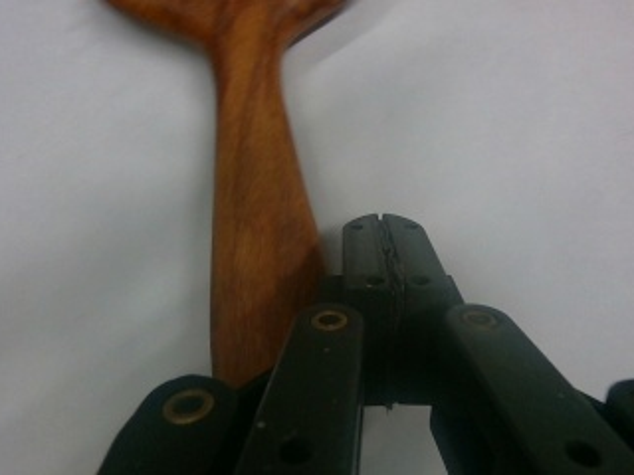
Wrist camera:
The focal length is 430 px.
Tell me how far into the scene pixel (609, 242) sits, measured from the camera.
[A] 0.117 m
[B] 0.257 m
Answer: [A] 0.117 m
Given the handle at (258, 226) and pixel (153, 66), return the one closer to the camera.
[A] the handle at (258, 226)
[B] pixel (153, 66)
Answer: [A] the handle at (258, 226)
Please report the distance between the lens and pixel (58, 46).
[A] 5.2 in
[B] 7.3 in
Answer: [A] 5.2 in
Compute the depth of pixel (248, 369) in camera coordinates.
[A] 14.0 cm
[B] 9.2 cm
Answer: [B] 9.2 cm
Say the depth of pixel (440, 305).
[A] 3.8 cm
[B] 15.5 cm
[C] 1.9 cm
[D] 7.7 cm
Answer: [D] 7.7 cm
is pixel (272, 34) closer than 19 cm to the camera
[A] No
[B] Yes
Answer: [B] Yes
